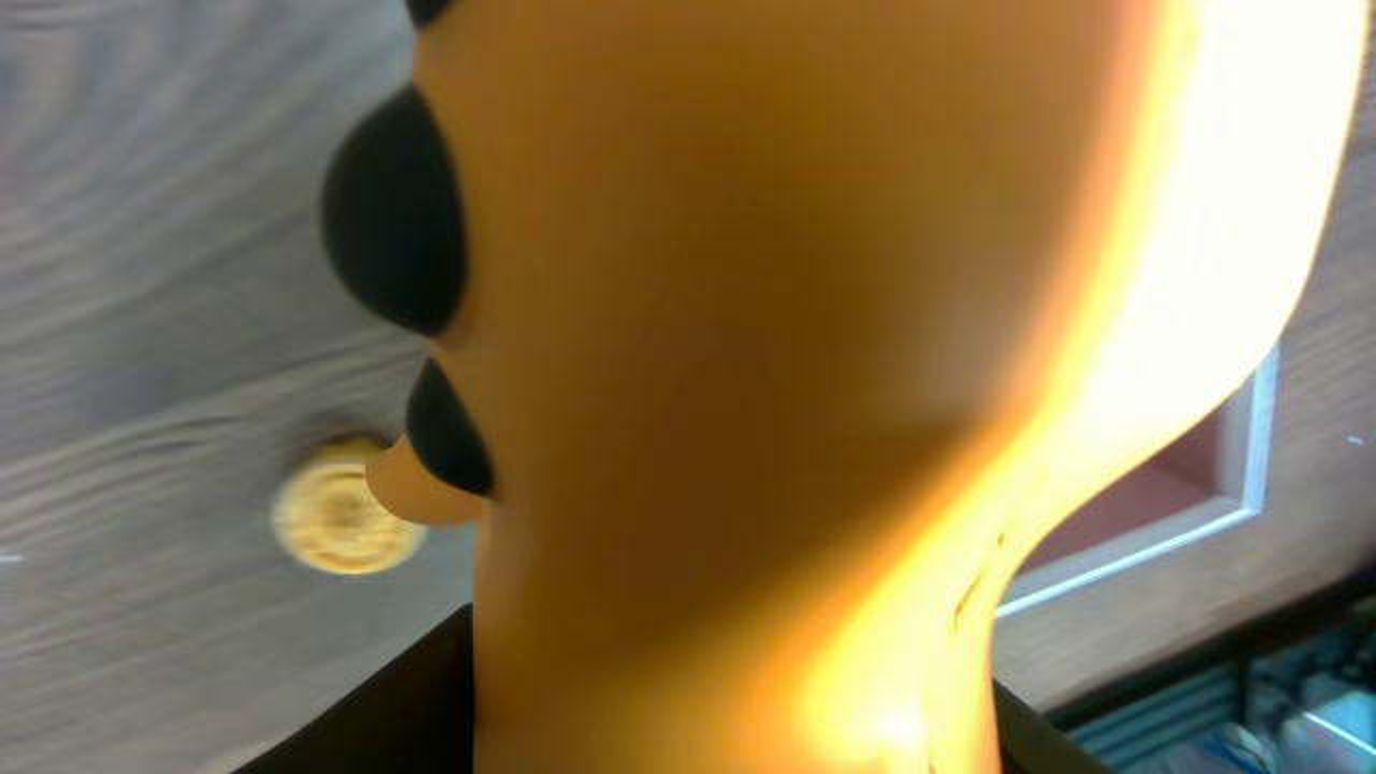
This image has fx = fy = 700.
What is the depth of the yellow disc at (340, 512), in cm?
28.4
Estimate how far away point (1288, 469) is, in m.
0.41
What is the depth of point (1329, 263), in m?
0.36
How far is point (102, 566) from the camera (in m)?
0.28
